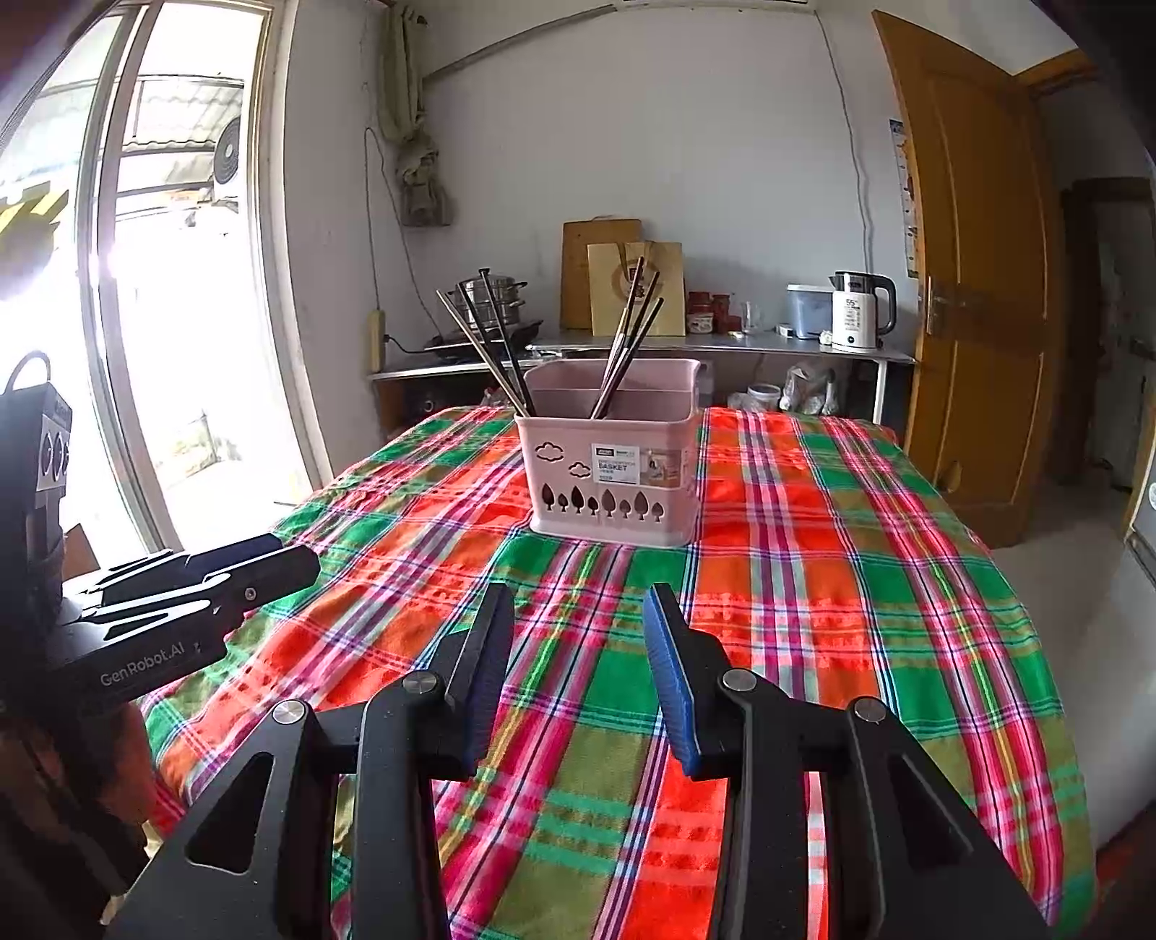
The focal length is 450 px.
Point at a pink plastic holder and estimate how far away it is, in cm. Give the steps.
Pixel: (615, 478)
Edges: (522, 453), (697, 453)
Apparent span = 697 - 522 = 175 px
Real span ~ 14.6 cm
Depth = focal length * real span / apparent span = 450 * 14.6 / 175 = 37.5 cm
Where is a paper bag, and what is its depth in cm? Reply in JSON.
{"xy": [612, 262], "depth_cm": 131.7}
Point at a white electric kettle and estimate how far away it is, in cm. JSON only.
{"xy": [857, 327], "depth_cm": 103.0}
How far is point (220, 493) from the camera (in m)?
2.389
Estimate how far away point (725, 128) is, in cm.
120.2
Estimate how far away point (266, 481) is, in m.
2.338
